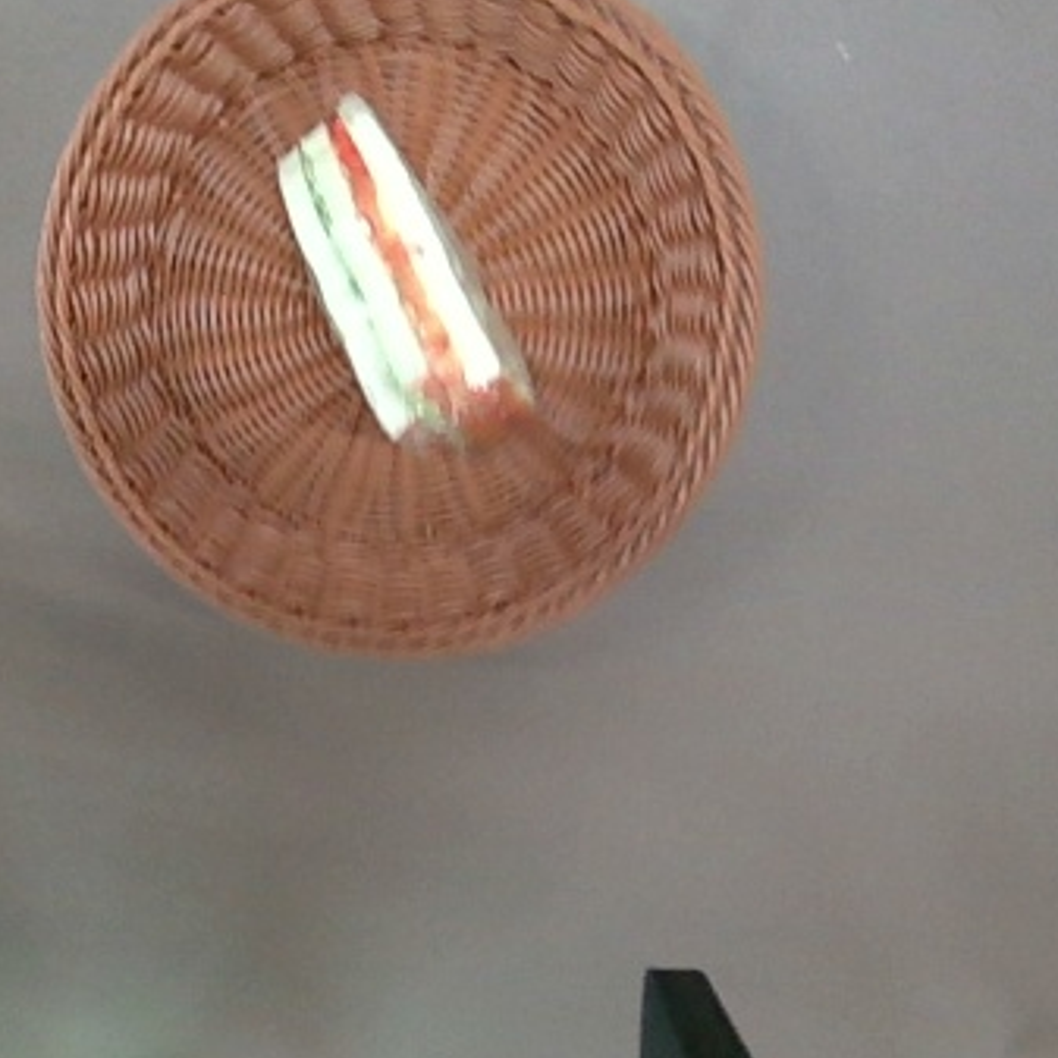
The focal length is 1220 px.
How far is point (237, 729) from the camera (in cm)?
61.8
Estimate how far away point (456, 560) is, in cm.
55.8
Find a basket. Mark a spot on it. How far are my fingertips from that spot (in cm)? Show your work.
Where the fingertips would meet: pixel (294, 987), depth ~ 16.3 cm
Basket: pixel (158, 425), depth ~ 54.6 cm
Forward = object depth - fingertip depth = 54.6 - 16.3 = 38.3 cm
Right of the fingertips ~ -8.9 cm
Down from the fingertips ~ -12.9 cm
Distance = sqrt(forward**2 + right**2 + down**2) = sqrt(38.3**2 + (-8.9)**2 + (-12.9)**2) = 41.4 cm
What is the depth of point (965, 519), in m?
0.562
